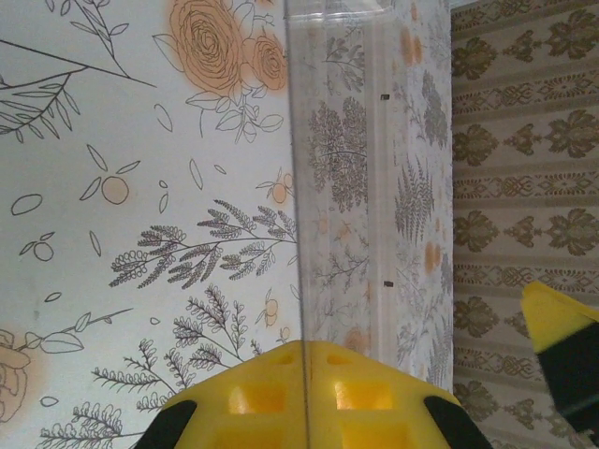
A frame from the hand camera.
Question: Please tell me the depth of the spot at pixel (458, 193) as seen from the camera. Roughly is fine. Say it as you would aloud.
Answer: sixty-one centimetres

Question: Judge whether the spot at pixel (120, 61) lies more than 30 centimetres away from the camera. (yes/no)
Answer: no

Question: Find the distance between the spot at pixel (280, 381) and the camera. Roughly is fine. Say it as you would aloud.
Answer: seven centimetres

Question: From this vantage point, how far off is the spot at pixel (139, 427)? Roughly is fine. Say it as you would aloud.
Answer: thirteen centimetres

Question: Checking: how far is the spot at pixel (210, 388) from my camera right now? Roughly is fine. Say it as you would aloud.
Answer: seven centimetres

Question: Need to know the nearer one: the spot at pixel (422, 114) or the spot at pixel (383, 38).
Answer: the spot at pixel (383, 38)

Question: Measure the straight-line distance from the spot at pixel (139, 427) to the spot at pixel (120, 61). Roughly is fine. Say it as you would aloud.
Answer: thirteen centimetres

